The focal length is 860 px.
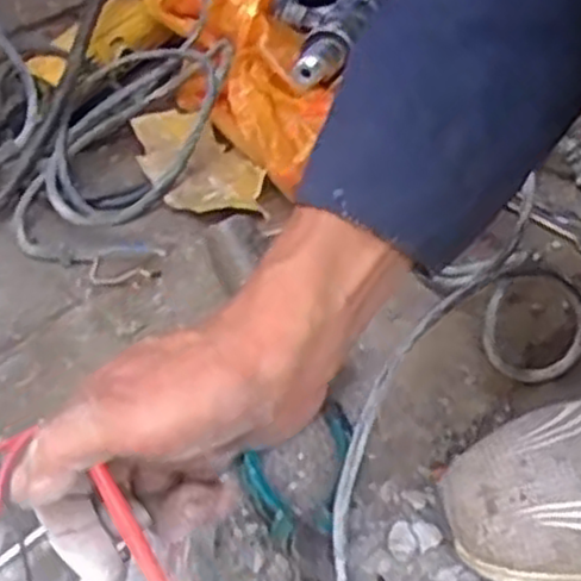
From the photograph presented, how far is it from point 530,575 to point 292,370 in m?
0.210

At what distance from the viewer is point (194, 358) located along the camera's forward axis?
0.320 m

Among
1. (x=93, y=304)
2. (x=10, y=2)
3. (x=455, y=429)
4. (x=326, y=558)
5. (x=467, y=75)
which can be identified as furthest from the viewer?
(x=10, y=2)

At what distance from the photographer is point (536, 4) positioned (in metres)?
0.334

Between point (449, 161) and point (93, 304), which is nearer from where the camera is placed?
point (449, 161)

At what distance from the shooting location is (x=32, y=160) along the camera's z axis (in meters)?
0.682

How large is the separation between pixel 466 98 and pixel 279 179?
0.321 metres

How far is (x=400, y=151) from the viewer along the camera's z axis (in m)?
0.339

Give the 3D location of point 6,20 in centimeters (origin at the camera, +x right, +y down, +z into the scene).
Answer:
(-30.3, -28.9, 89.7)

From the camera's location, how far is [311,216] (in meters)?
0.340

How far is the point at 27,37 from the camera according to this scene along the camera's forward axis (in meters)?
0.896

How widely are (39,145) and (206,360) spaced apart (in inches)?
16.92

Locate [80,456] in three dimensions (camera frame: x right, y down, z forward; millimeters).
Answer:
(-79, 62, 320)

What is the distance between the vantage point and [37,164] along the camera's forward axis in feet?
2.241

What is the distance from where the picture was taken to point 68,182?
0.673 meters

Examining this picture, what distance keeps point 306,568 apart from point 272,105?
0.379 m

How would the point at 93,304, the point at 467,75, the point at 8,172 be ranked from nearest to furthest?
1. the point at 467,75
2. the point at 93,304
3. the point at 8,172

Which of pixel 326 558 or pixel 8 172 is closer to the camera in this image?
pixel 326 558

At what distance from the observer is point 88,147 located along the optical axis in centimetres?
72.0

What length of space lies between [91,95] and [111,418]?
48.3 cm

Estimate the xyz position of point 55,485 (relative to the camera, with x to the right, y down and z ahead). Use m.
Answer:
(-0.090, 0.074, 0.325)

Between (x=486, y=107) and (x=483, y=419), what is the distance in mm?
267

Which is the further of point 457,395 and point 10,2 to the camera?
point 10,2
